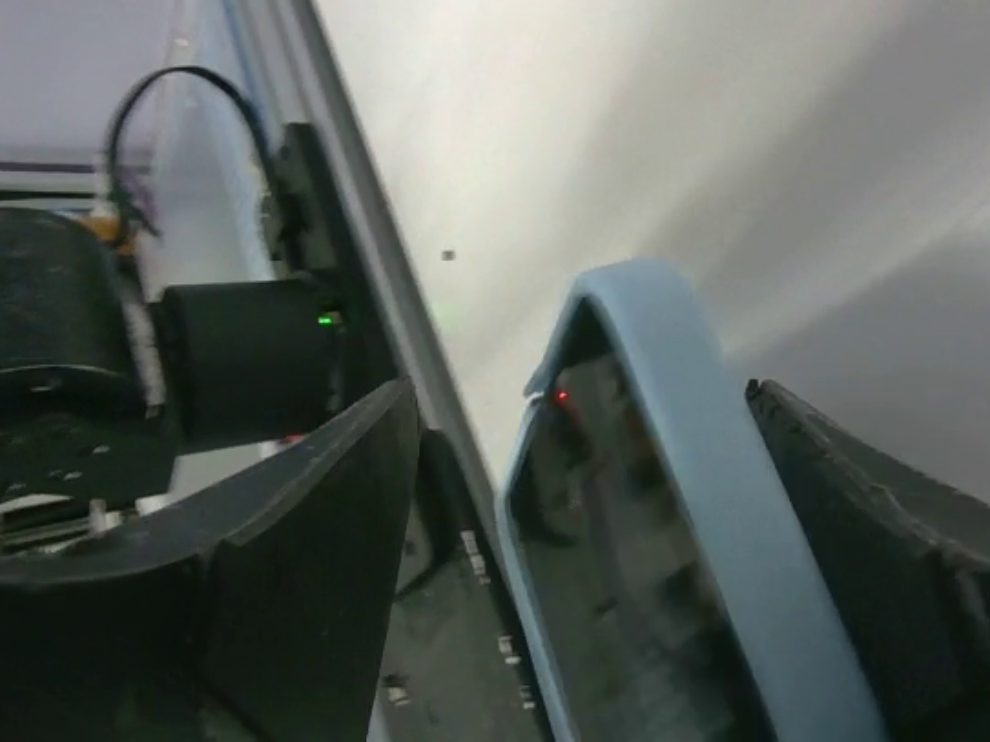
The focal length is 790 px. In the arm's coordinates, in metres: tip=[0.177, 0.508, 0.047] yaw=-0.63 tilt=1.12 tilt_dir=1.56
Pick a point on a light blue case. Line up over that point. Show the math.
Light blue case: pixel (815, 695)
Spot straight below the gripper: (704, 378)
Gap right in the picture ~ 0.070 m
Gap up in the picture ~ -0.020 m
Picture right, in the arm's axes = (cos(yaw), sin(yaw)) = (cos(-0.63), sin(-0.63)) = (0.808, -0.589)
Picture up, in the arm's axes = (-sin(yaw), cos(yaw)) = (0.589, 0.808)
Move = gap right * picture right + gap up * picture up = 0.070 * (0.808, -0.589) + (-0.020) * (0.589, 0.808) = (0.045, -0.057) m
Target = tip + move = (0.177, 0.508) + (0.045, -0.057) = (0.222, 0.451) m
Distance to move = sqrt(0.045**2 + (-0.057)**2) = 0.073 m
Lined up already (within 0.02 m)? 0.073 >= 0.02, so no
